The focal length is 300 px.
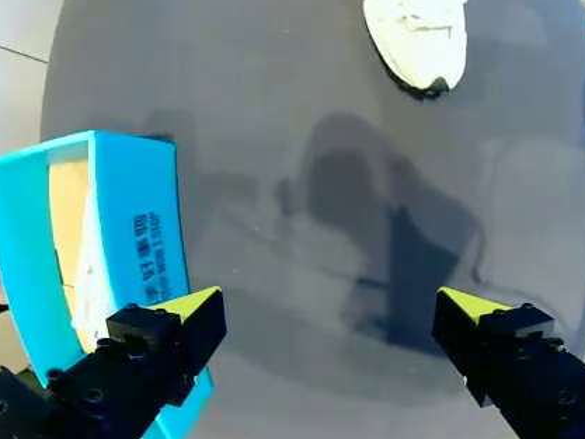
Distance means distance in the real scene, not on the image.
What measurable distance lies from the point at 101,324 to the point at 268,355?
0.713 feet

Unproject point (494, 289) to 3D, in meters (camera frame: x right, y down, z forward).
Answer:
(0.254, 0.100, 0.311)

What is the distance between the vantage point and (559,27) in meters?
0.227

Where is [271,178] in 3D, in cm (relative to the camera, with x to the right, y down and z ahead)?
(-2.4, -4.5, 33.1)

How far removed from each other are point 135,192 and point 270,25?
245 mm

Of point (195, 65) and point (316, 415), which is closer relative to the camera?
point (195, 65)

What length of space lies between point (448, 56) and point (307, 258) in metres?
0.263

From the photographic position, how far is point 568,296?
29.3 centimetres

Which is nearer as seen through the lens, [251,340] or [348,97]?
[348,97]

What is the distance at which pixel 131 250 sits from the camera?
26.2 cm

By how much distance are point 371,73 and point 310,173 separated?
133 mm

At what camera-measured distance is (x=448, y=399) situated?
34.8 centimetres

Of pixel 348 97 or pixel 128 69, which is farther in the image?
pixel 128 69

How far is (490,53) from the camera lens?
26.2cm

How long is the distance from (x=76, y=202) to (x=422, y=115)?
1.664 ft

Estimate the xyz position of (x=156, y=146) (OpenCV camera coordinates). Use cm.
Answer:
(-15.8, -7.7, 30.7)

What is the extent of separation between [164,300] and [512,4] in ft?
1.939

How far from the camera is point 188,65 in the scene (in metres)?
0.326

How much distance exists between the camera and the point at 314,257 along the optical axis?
33.8 centimetres

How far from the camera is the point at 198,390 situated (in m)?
0.357

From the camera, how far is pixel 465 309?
78 millimetres
